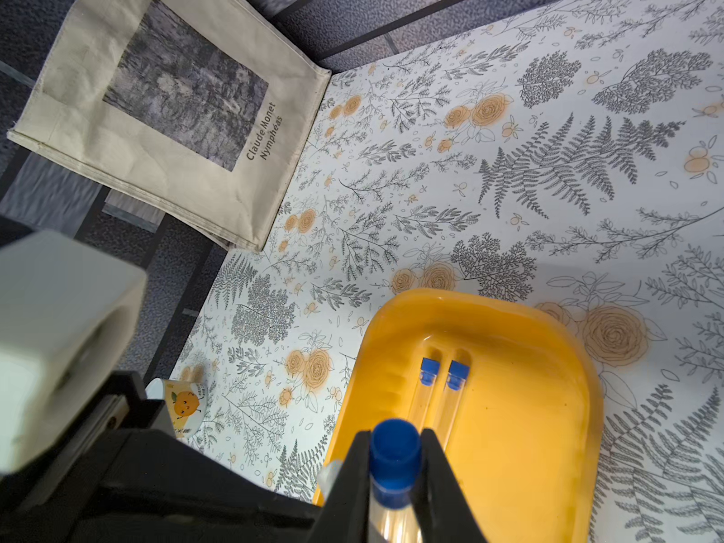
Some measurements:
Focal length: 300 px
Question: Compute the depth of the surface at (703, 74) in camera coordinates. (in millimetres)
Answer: 211 millimetres.

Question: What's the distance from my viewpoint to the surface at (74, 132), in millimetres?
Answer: 428 millimetres.

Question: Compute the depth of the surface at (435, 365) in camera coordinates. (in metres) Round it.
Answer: 0.26 metres.

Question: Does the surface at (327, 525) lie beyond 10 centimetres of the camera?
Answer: No.

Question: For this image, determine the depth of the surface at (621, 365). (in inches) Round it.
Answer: 7 inches.

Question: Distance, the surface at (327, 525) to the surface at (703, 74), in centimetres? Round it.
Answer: 36 centimetres.

